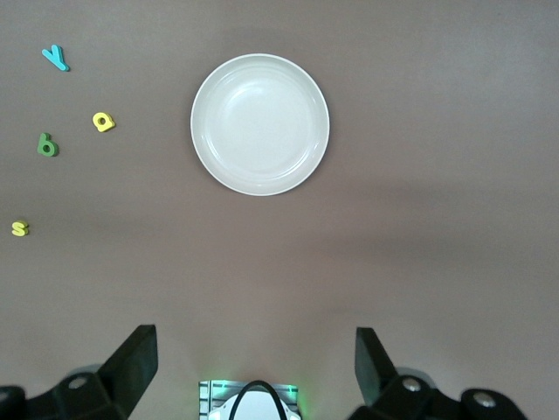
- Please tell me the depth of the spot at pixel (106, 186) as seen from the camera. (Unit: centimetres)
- 53.4 cm.
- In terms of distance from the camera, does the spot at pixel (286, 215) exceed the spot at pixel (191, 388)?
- No.
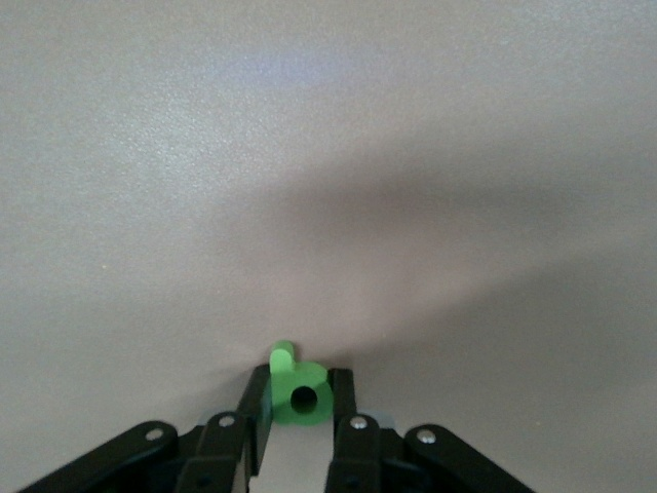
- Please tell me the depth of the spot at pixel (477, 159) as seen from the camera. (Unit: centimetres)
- 14.0 cm.
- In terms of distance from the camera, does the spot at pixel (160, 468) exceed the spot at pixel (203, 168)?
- No.
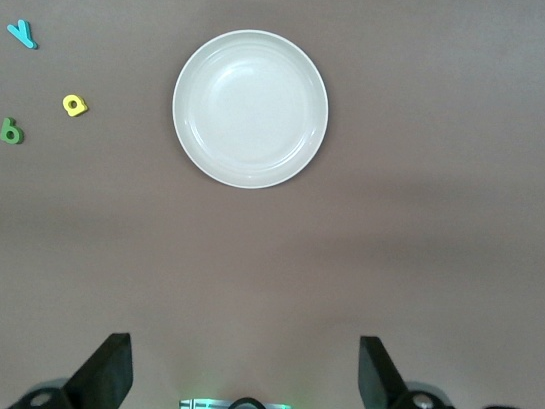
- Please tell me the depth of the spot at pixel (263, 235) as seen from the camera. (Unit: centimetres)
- 57.1 cm.
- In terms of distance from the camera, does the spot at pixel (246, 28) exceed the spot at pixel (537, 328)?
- No.
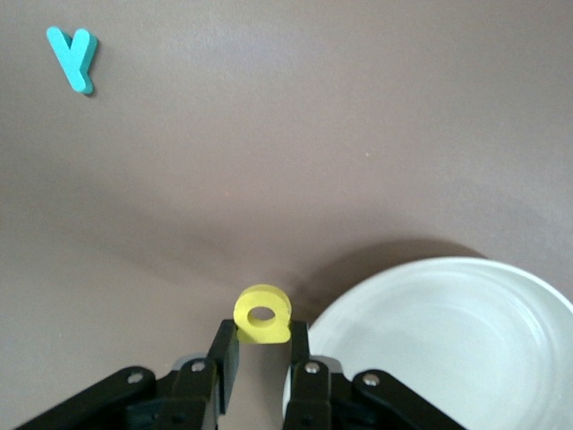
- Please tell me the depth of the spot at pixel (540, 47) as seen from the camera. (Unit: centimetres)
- 19.5 cm.
